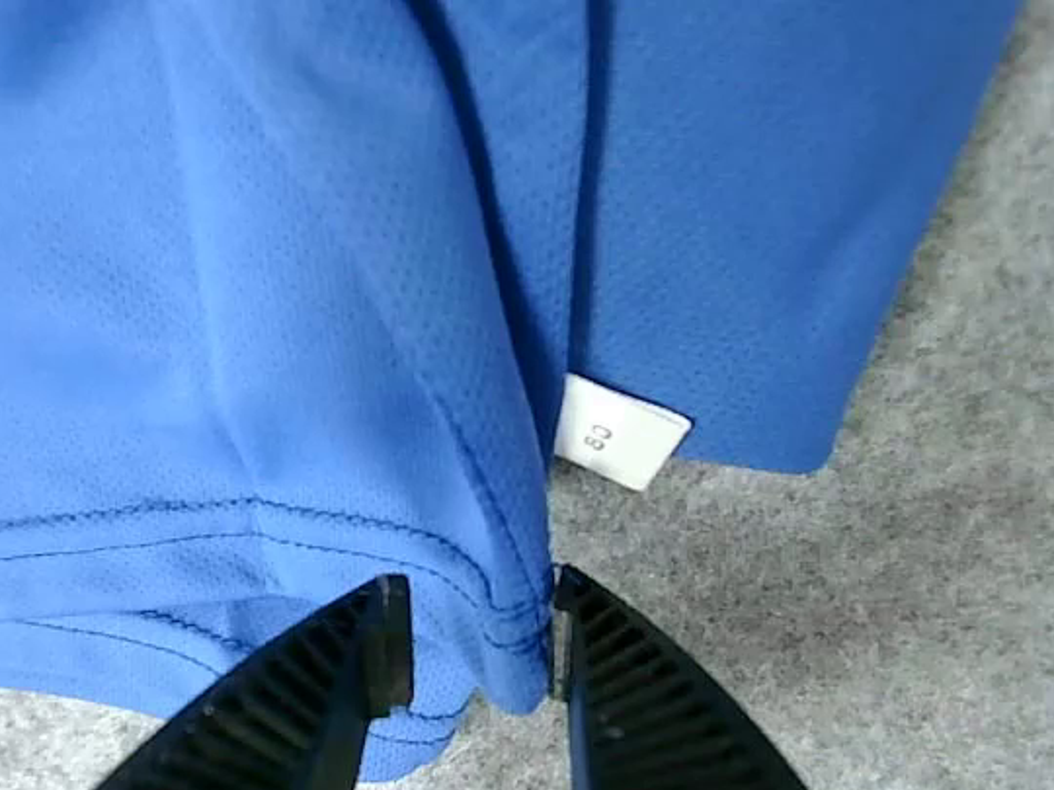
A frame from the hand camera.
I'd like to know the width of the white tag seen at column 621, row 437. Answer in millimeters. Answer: 18 millimeters.
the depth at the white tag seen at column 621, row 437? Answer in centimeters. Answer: 13.7 centimeters.
